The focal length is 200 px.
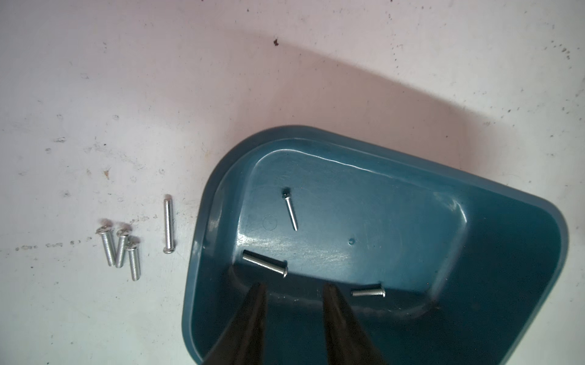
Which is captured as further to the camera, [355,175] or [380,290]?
[380,290]

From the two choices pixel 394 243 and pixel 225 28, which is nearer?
pixel 225 28

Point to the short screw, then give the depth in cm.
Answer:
(368, 292), 20.6 cm

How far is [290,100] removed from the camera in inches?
6.28

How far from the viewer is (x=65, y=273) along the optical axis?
173 mm

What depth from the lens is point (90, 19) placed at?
0.134m

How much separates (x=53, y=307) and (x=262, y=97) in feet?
0.819

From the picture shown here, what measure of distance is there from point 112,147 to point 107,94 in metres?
0.035

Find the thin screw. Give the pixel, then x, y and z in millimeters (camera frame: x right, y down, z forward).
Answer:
(291, 212), at (-2, 26, 178)

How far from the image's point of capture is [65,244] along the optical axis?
16.7 cm

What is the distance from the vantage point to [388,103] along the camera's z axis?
0.169m

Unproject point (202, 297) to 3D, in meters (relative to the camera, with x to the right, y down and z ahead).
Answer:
(-0.061, 0.075, 0.138)

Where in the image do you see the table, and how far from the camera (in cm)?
[95,95], 14.4 cm

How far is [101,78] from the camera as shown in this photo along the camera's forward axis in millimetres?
142

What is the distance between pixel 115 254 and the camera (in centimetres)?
17.4

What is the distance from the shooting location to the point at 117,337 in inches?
7.62

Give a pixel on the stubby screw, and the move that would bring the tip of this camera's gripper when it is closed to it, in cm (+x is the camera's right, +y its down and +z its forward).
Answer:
(265,265), offset (-2.5, 2.4, 9.3)

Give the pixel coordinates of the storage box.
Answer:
(411,167)

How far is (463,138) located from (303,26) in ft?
0.542

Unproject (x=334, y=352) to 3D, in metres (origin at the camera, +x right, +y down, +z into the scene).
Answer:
(0.014, 0.056, 0.071)

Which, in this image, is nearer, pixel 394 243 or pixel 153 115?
pixel 153 115

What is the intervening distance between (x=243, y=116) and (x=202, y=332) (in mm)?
148
